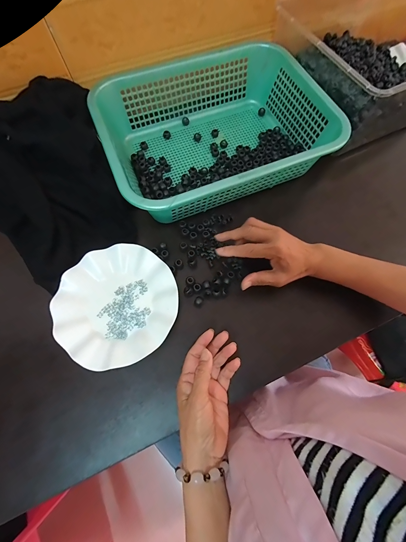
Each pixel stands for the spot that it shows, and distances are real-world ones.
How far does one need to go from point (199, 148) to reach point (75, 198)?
26.9 centimetres

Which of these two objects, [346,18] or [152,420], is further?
[346,18]

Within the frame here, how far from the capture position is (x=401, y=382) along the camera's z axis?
621mm

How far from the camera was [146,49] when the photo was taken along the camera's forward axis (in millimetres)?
421

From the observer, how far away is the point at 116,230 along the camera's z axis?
390mm

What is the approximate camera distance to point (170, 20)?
1.313ft

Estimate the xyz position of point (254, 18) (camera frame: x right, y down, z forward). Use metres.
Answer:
(0.103, -0.500, 0.463)

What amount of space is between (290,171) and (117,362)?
42.5 centimetres

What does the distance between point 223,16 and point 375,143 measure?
400 mm

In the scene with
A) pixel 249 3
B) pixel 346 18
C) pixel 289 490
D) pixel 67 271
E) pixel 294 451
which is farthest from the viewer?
pixel 346 18

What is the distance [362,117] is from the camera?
39.9 cm

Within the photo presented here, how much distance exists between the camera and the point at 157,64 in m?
0.44

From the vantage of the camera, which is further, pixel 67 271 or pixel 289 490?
pixel 67 271

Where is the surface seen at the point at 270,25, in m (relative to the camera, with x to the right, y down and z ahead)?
(0.135, -0.490, 0.465)

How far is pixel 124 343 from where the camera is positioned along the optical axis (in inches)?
13.68

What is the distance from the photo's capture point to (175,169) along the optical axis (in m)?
0.47

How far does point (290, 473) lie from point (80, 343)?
0.30 metres

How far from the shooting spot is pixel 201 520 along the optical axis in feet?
0.82

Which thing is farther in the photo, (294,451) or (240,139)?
(240,139)

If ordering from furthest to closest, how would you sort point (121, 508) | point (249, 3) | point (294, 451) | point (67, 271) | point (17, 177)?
point (121, 508) → point (249, 3) → point (67, 271) → point (17, 177) → point (294, 451)

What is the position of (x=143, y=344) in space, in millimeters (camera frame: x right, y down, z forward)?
(-86, 107, 340)

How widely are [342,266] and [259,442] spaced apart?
0.26 metres

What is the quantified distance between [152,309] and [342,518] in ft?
0.97
